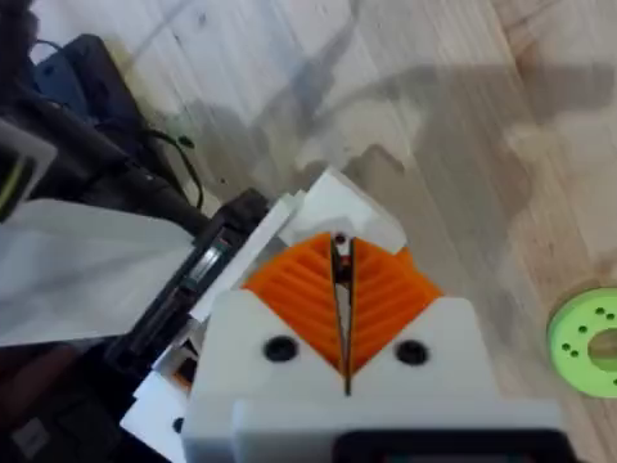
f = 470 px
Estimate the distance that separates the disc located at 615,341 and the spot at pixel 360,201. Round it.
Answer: around 11 inches
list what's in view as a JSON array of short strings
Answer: ["gripper fingers", "round part with holes", "wooden surface", "black cable", "robot or stand hardware"]
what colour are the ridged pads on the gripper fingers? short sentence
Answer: The ridged finger pads are orange.
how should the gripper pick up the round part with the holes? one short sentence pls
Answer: Grip it across its outer rim, or with one finger in the centre hole, and lift it straight up.
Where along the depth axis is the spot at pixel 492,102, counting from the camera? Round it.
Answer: around 13 inches
